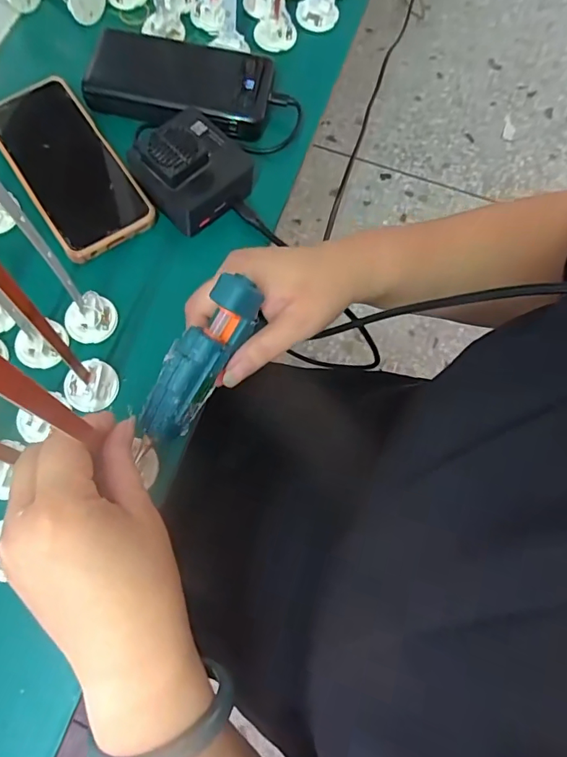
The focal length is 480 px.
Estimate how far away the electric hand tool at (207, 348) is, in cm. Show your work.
Edges: (251, 281), (146, 438)
Physical size across the line of sight: about 11.5 cm
Apparent size = sqrt((251 - 146)^2 + (438 - 281)^2) = 189 px
Distance from the camera = focal length * physical size / apparent size = 480 * 11.5 / 189 = 29.2 cm
